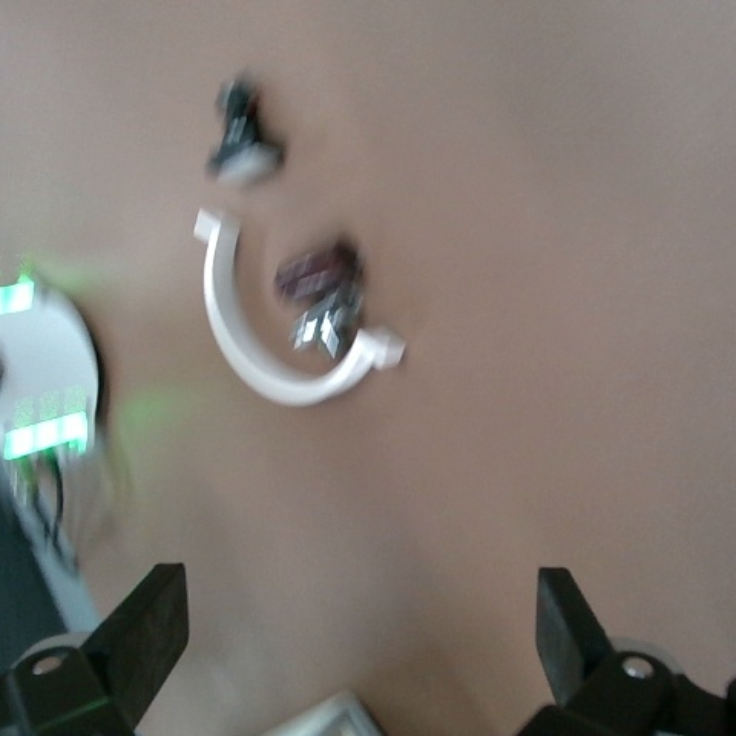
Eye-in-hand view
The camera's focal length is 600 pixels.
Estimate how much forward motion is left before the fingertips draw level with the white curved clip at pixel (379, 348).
9.5 inches from the fingertips.

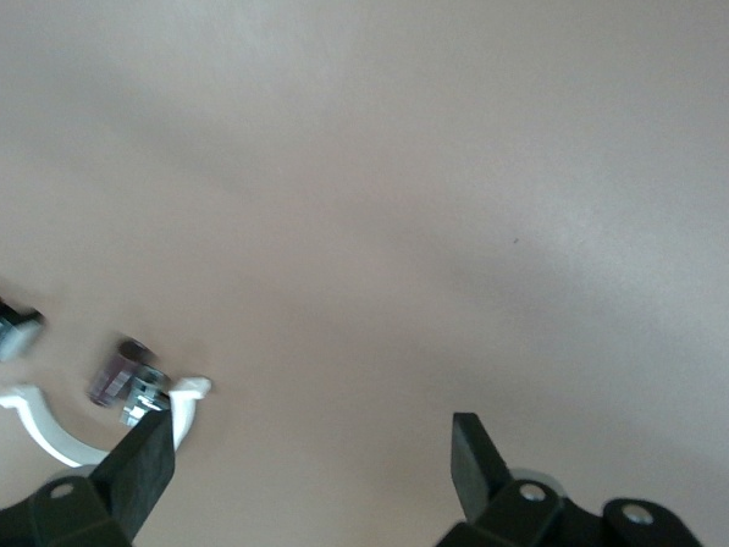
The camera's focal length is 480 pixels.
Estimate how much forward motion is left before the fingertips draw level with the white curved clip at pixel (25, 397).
10.7 inches from the fingertips.

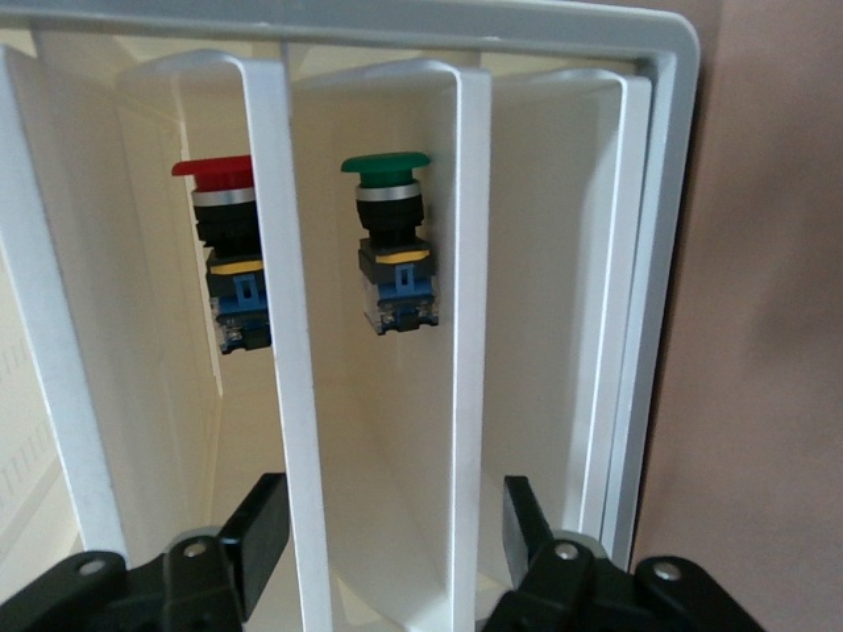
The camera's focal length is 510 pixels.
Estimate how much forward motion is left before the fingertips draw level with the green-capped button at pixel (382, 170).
2.4 inches from the fingertips.

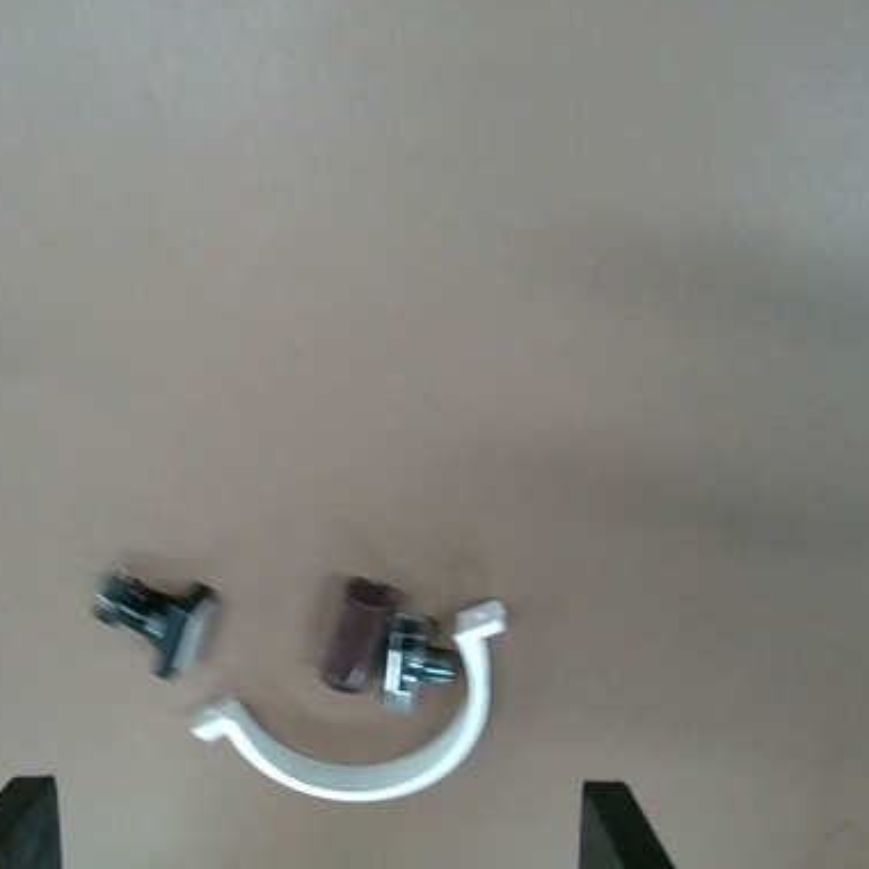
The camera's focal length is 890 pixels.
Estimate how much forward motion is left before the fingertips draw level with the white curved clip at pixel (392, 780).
14.5 inches from the fingertips.

